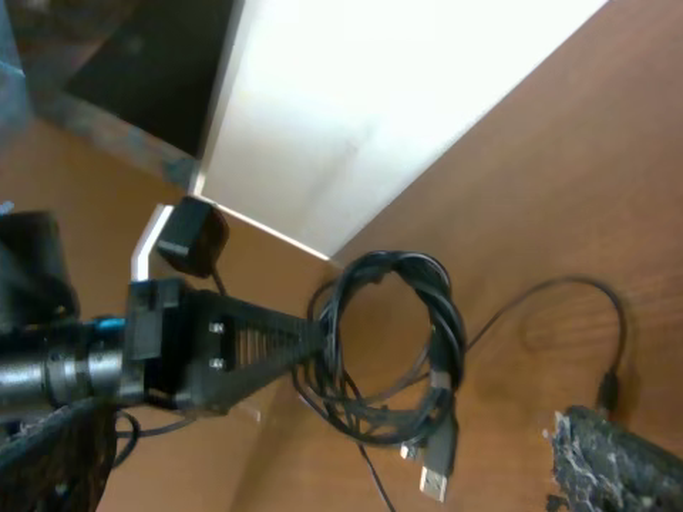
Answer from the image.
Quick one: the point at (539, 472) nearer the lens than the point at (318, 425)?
yes
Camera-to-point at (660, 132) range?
321 millimeters
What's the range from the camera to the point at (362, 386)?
588 millimeters
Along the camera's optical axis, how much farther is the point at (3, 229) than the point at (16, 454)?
187 millimeters
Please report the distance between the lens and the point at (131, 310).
241 millimeters
